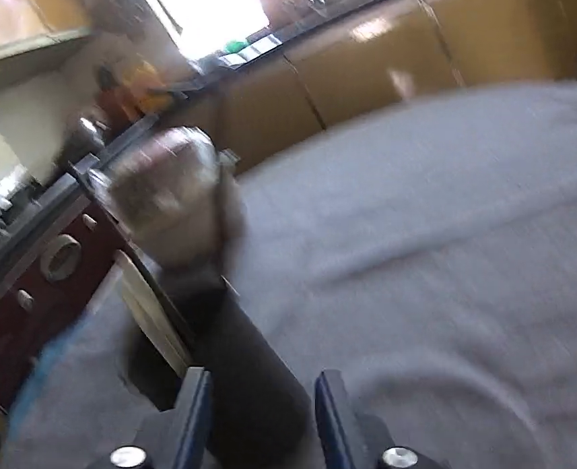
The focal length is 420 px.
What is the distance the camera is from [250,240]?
0.514 m

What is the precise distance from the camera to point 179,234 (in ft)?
1.653

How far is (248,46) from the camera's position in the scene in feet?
5.296

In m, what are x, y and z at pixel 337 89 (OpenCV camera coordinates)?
(0.143, -0.413, 1.128)

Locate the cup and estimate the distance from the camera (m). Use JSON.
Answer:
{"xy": [252, 389], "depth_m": 0.212}

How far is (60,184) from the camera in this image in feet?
2.666

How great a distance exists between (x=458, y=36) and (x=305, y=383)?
109.5 centimetres

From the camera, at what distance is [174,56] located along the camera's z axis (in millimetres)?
1631

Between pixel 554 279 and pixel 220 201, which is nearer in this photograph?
pixel 554 279

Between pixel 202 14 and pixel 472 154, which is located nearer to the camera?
pixel 472 154

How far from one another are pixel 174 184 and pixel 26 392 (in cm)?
36.5

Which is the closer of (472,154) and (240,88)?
(472,154)

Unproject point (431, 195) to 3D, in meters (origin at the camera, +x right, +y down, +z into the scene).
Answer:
(0.144, -0.040, 0.397)

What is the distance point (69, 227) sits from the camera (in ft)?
2.374

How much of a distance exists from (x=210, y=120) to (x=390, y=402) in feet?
3.635

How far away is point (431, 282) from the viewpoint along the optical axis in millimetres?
300

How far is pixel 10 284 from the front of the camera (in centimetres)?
55.5

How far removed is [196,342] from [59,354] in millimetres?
393
